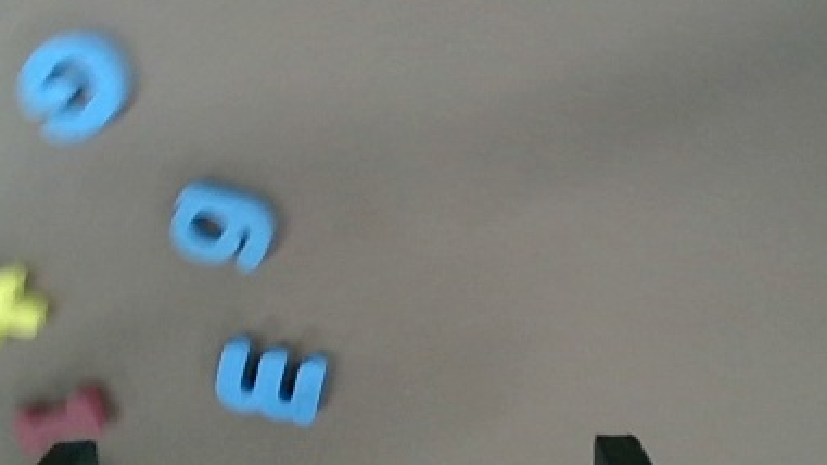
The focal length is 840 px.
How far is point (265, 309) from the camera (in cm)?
29.4
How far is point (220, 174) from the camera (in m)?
0.28
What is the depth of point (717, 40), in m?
0.27
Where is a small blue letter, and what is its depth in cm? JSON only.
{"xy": [246, 394], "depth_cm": 29.4}
